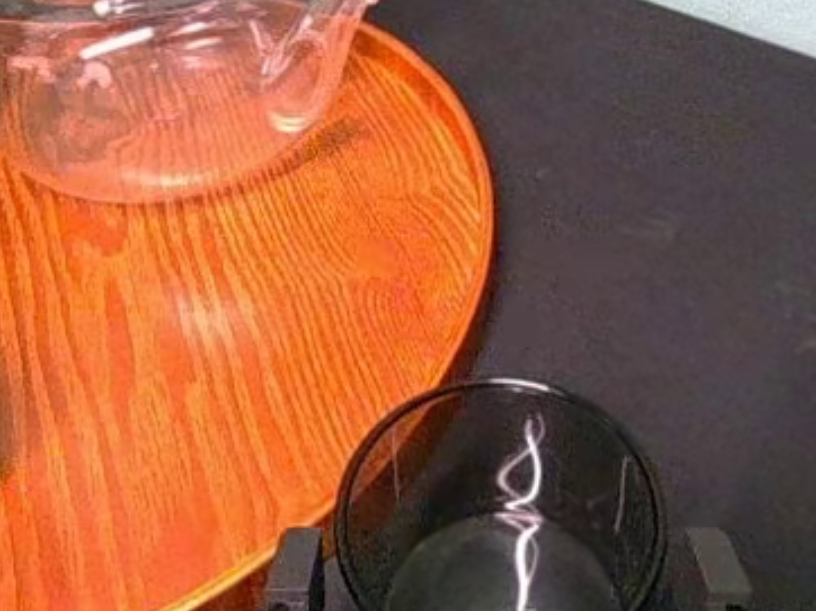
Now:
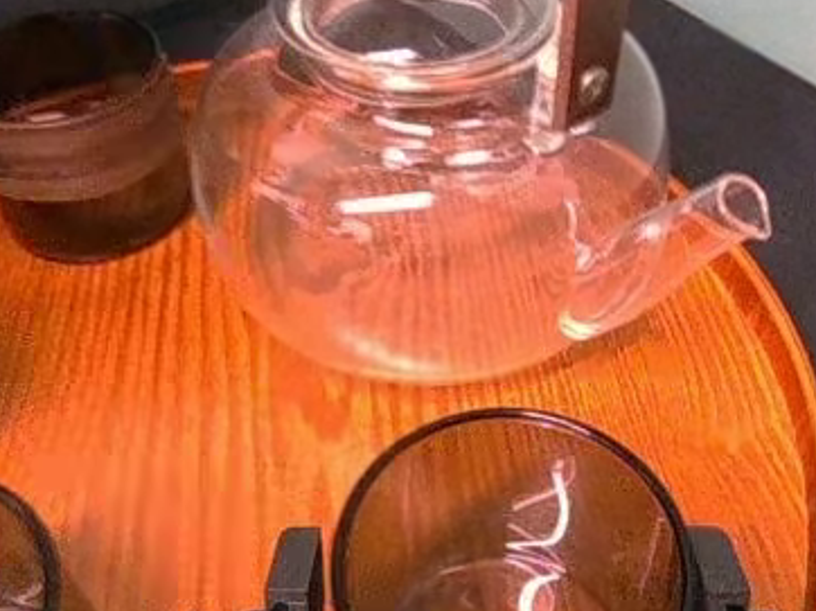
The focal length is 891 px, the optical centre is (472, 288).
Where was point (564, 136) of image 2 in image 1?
out of view
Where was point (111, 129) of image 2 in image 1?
out of view
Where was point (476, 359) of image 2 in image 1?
[219, 168]
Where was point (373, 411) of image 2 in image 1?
[146, 227]
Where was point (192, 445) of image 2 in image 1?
[3, 281]
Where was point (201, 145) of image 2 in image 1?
out of view
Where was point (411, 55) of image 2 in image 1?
out of view
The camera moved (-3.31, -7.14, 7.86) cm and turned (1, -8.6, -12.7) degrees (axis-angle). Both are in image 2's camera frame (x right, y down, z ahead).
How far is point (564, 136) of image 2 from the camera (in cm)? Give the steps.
In image 1: out of view, so can't triangulate
Estimated depth: about 22.1 cm
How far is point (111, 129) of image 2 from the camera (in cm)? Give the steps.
In image 1: out of view, so can't triangulate
Estimated depth: about 27.1 cm
